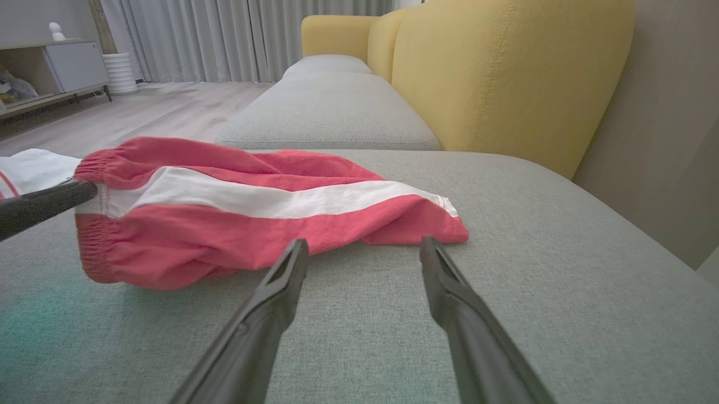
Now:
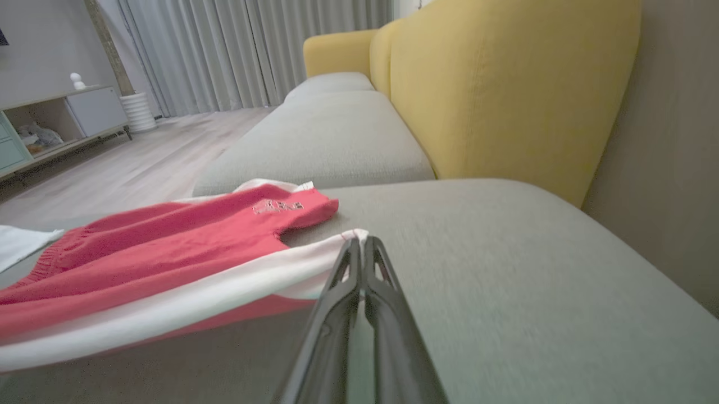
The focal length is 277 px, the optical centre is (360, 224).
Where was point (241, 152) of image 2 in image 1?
[260, 113]
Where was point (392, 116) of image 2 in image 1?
[399, 98]
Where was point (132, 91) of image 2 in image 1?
[115, 49]
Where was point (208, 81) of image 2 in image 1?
[196, 48]
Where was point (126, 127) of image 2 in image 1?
[105, 87]
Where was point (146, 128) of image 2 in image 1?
[127, 90]
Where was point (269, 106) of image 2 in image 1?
[259, 82]
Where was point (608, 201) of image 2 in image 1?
[589, 187]
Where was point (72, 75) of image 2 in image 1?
[51, 24]
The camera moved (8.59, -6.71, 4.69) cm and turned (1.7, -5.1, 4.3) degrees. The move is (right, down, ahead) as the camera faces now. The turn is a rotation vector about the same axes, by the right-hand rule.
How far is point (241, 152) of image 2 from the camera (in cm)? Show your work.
Same point in image 1: (260, 113)
Lens distortion: small
With the camera's turn undone = (260, 113) rotated by (-1.7, 5.1, -4.3) degrees = (281, 132)
Disparity in x = 281 - 241 = 40 px
Pixels from centre = 281 - 360 = -79 px
Depth = (focal length × move right - pixels from centre × move ahead) / disparity = (277 × 8.59 - (-79) × 4.69) / 40 = (2379.43 - (-370.51)) / 40 = 2749.94 / 40 = 68.7 cm
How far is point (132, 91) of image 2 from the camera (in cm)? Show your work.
Same point in image 1: (115, 49)
Lens distortion: too large to triangulate
Estimated depth ≈ 274.8 cm
